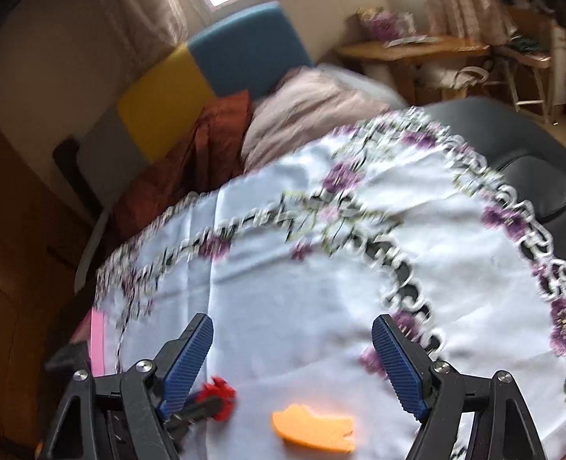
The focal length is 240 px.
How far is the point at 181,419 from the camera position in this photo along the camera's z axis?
0.144 metres

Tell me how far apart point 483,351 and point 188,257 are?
407 mm

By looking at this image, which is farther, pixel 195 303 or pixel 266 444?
pixel 195 303

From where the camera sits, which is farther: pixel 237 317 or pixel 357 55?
pixel 357 55

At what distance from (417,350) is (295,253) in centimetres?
21.8

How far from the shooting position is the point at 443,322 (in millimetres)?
167

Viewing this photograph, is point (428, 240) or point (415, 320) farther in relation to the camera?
point (428, 240)

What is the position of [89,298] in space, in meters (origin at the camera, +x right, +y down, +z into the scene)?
(-0.539, 0.173, 0.494)

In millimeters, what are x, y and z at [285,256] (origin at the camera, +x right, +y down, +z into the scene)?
(4, 32, 293)

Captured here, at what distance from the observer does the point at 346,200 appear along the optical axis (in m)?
0.307

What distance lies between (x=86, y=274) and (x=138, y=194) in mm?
410

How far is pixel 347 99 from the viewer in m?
0.484

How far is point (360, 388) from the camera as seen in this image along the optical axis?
6.48 inches

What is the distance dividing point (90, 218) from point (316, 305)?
1732mm

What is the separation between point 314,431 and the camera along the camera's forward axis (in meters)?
0.137

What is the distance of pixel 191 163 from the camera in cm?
65.7

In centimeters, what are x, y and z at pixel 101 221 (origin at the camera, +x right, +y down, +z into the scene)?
(-88.4, -6.0, 94.1)

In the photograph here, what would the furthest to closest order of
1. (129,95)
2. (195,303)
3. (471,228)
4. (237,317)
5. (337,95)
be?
(129,95)
(337,95)
(195,303)
(237,317)
(471,228)

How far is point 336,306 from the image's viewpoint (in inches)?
8.85

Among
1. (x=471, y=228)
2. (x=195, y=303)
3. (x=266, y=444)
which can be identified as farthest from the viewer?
(x=195, y=303)

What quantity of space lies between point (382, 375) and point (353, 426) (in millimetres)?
51

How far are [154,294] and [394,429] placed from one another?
0.380m

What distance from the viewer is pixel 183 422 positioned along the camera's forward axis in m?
0.142
